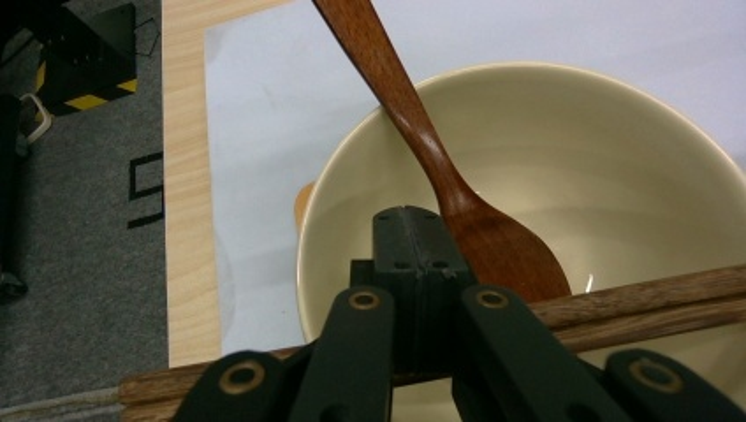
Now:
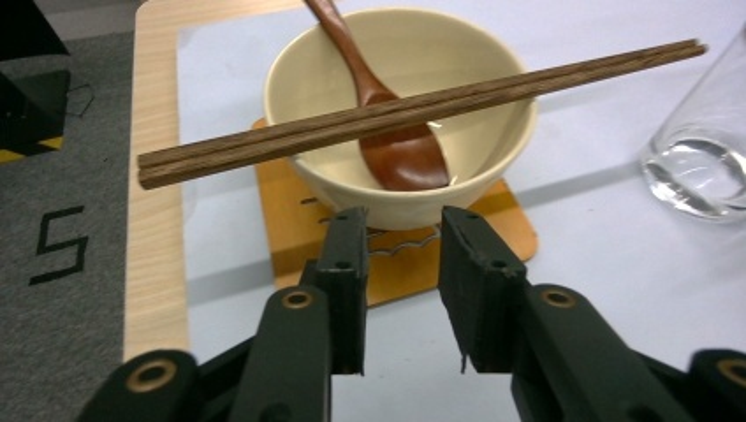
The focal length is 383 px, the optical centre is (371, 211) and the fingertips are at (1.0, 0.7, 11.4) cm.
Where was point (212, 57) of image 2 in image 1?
[246, 77]
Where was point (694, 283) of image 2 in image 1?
out of view
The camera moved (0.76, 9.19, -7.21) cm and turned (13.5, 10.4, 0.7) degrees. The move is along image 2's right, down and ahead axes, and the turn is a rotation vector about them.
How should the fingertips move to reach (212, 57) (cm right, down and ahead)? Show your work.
In image 1: (246, 77)
Lens distortion: small
Without the rotation = (246, 77) rotated by (-13.5, -10.4, -0.7) degrees = (171, 168)
Parallax in y = 168 − 57 = 111 px
Pixels from centre = 168 − 211 = -43 px
Depth = (focal length × move down − pixels from centre × move ahead) / parallax = (383 × 9.19 − (-43) × (-7.21)) / 111 = (3519.77 − 310.03) / 111 = 3209.74 / 111 = 28.9 cm
Right of the camera ≈ -12.2 cm
Down from the camera ≈ -11.8 cm
From the fingertips = (right, down, depth) − fingertips = (-12.2, -11.8, 28.9) − (1.0, 0.7, 11.4) = (-13.2, -12.5, 17.5) cm
Between the fingers? no
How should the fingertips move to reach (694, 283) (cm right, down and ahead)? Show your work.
In image 1: out of view, so can't triangulate
Depth by eye ≈ 19.4 cm
Right of the camera = (x − centre x) × depth / focal length = (694 − 371) × 19.4 / 383 = 16.4 cm
Down from the camera = (y − centre y) × depth / focal length = (283 − 211) × 19.4 / 383 = 3.6 cm
From the fingertips = (right, down, depth) − fingertips = (16.4, 3.6, 19.4) − (1.0, 0.7, 11.4) = (15.4, 2.9, 8.0) cm
Between the fingers? no
